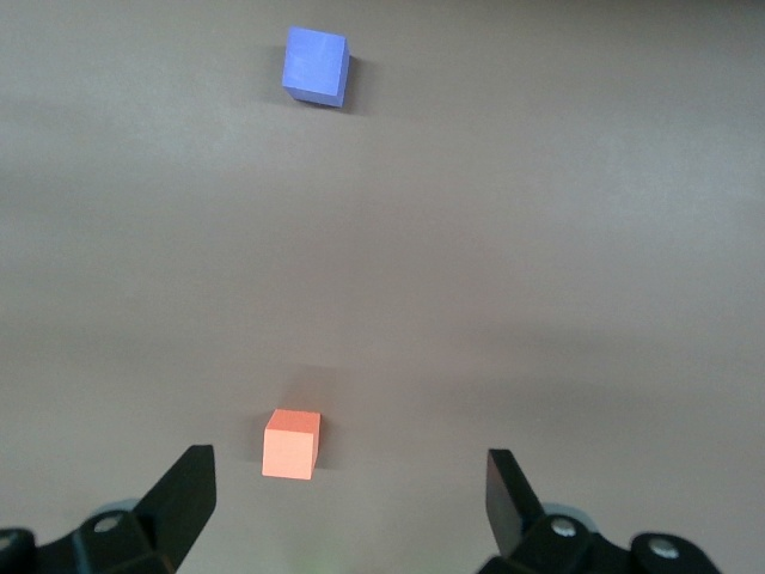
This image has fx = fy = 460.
(1) How far from the camera would you say the orange block at (291, 437) is, in cm? No need to be exact.
Solution: 57 centimetres
(2) How far is the blue block at (317, 59) displaced sideways from the gripper fingers, in cm? No need to be exact.
Solution: 6 centimetres to the left
(3) From the tips of the fingers, how far forward along the approach axis is the blue block at (317, 59), in cm? No need to be exact.
Solution: 35 centimetres
